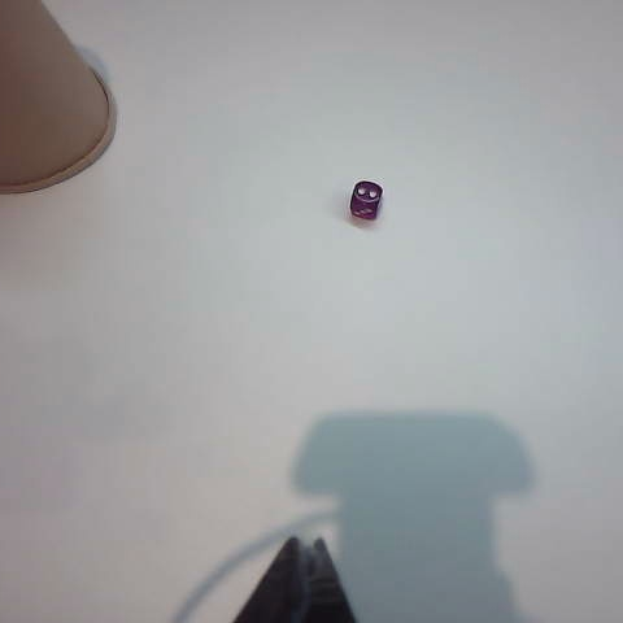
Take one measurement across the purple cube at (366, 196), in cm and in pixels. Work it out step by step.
True span ≈ 1.6 cm
Edge pixels: (361, 218), (370, 180)
Span in the image = √((370 - 361)² + (218 - 180)²) = 39 px
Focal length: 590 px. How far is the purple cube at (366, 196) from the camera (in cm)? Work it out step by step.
Distance from the camera = focal length × true span / span in the image = 590 × 1.6 / 39 = 24.2 cm
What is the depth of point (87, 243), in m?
0.252
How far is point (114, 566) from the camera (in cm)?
21.0
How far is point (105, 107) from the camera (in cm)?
26.7
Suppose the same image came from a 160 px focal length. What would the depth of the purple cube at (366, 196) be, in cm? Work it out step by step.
Distance from the camera = focal length × true span / span in the image = 160 × 1.6 / 39 = 6.6 cm
